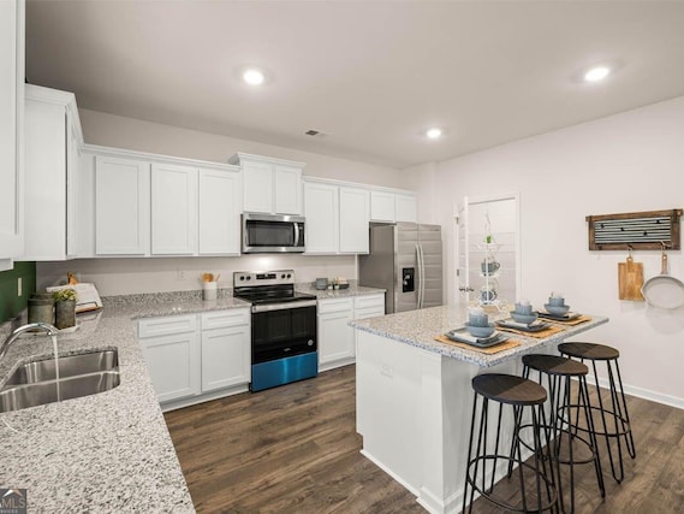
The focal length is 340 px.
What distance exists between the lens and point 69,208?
6.70ft

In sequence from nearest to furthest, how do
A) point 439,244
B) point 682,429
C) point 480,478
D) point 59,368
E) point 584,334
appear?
point 59,368
point 480,478
point 682,429
point 584,334
point 439,244

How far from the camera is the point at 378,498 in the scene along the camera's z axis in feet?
6.38

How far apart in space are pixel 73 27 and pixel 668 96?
182 inches

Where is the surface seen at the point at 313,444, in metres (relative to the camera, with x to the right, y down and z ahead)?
(-0.21, 1.36, 2.47)

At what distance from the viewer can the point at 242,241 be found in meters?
3.63

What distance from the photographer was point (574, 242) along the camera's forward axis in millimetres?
3752

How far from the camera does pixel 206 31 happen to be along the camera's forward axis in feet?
6.84

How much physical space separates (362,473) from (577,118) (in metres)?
3.85

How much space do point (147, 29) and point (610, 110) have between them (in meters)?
3.98

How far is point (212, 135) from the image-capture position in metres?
3.83

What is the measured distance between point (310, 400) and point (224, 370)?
870 millimetres

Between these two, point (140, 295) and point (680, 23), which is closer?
point (680, 23)

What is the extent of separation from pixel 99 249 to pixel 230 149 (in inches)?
69.0

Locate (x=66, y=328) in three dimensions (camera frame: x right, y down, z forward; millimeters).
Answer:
(-1808, 465, 2204)

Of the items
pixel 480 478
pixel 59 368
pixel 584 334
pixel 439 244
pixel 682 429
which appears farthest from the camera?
pixel 439 244

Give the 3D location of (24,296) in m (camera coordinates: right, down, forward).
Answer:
(-2.39, 0.30, 2.52)

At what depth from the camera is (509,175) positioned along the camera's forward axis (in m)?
4.30

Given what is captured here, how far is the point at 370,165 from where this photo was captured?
5287 millimetres

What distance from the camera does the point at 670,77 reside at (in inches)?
108

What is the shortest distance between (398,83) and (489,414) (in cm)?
249

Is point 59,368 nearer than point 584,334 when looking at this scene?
Yes

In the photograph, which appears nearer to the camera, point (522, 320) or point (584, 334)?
point (522, 320)
